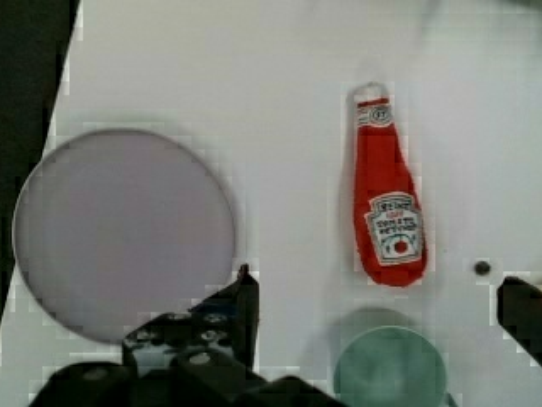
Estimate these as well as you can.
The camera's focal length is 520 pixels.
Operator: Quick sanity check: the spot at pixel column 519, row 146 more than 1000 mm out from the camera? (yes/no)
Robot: No
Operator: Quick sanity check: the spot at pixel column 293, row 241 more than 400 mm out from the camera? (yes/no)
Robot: Yes
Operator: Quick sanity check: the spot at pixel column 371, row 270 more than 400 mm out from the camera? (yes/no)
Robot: Yes
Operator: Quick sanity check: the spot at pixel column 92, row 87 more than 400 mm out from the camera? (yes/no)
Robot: Yes
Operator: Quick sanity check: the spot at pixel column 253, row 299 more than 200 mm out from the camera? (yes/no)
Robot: No
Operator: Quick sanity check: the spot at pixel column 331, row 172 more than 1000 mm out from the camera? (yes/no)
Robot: No
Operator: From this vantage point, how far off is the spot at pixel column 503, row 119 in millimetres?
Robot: 540
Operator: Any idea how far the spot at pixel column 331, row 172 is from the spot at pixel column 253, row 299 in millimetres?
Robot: 394
